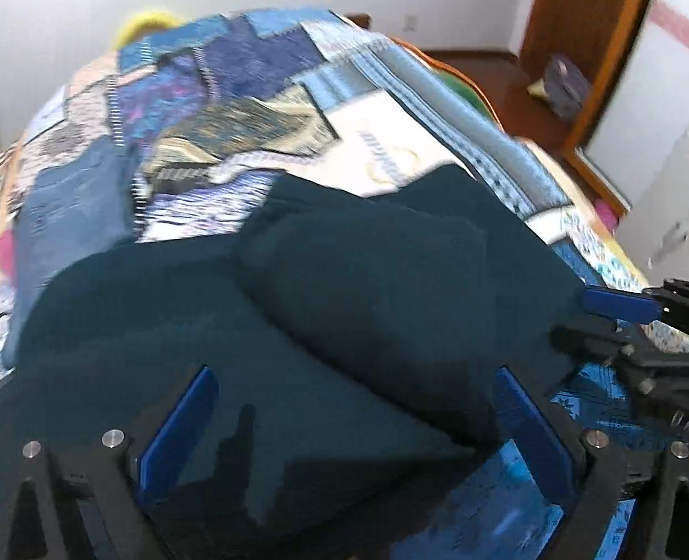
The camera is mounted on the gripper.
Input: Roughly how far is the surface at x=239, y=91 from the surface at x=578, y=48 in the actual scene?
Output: 190 centimeters.
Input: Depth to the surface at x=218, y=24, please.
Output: 55 centimeters.
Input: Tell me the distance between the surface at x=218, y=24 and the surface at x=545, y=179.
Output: 72 centimeters.
